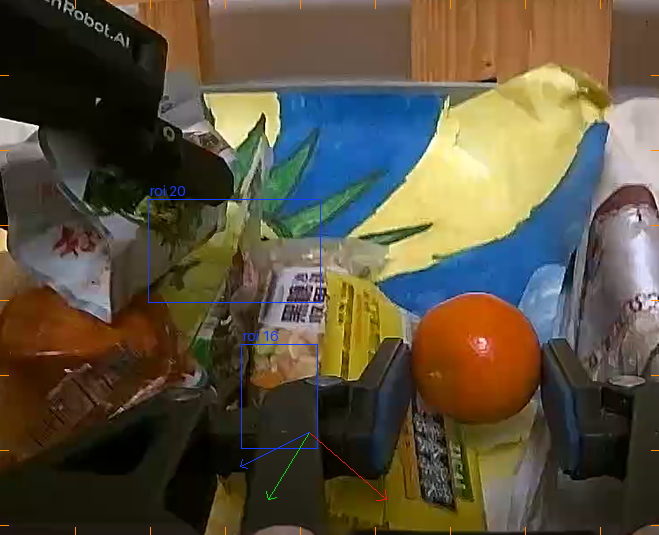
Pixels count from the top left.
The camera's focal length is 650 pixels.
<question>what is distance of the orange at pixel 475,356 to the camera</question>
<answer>Around 13.1 centimetres.</answer>
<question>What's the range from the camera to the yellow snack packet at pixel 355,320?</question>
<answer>Looks like 20.7 centimetres.</answer>
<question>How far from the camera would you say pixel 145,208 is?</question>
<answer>Looks like 19.8 centimetres.</answer>
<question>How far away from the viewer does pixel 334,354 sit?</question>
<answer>Roughly 19.7 centimetres.</answer>
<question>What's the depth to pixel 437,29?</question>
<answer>Roughly 35.3 centimetres.</answer>
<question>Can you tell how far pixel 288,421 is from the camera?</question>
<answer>About 8.8 centimetres from the camera.</answer>
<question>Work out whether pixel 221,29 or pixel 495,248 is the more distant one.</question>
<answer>The farther one is pixel 221,29.</answer>
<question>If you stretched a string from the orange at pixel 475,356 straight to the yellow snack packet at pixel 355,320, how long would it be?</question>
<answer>Close to 7.9 centimetres.</answer>
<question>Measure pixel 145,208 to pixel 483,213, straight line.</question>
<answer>It's about 15.1 centimetres.</answer>
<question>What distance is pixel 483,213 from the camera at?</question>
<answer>Close to 28.1 centimetres.</answer>
